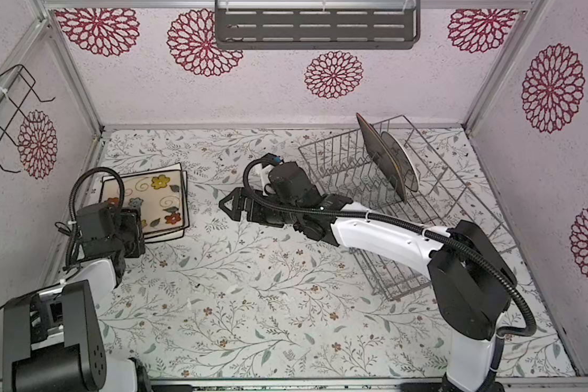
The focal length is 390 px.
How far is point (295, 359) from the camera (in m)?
0.815
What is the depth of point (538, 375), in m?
0.804
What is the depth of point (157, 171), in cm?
110.2
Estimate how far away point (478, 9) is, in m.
0.992
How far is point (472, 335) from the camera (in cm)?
51.1
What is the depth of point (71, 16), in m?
0.984
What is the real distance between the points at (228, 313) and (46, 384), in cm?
48.1
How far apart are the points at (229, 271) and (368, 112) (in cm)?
67.1
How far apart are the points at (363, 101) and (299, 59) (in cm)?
26.1
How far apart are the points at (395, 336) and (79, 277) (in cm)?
65.3
